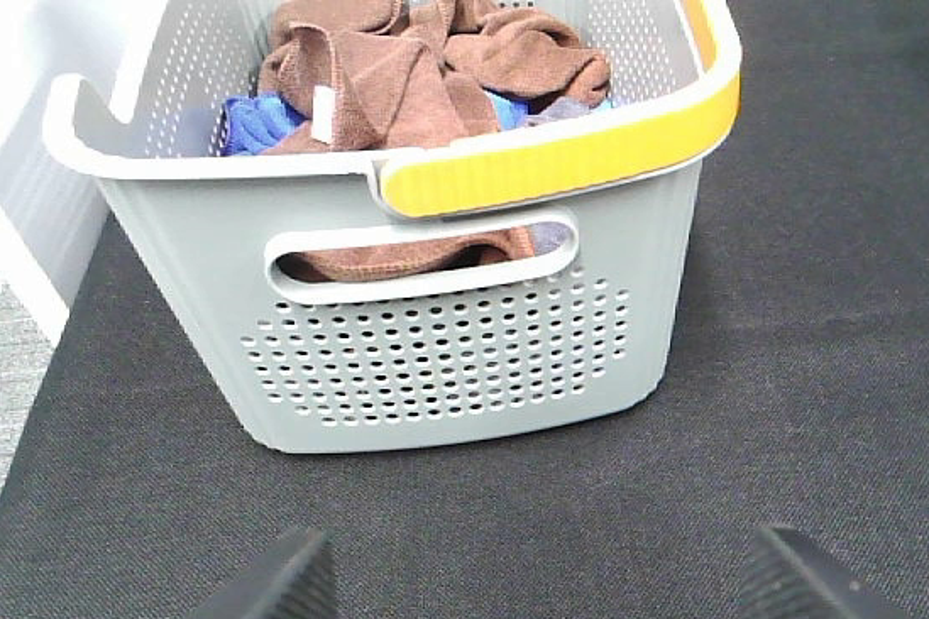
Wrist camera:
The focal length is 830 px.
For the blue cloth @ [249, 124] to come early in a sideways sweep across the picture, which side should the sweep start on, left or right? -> Left
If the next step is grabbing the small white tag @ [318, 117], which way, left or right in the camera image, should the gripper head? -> Left
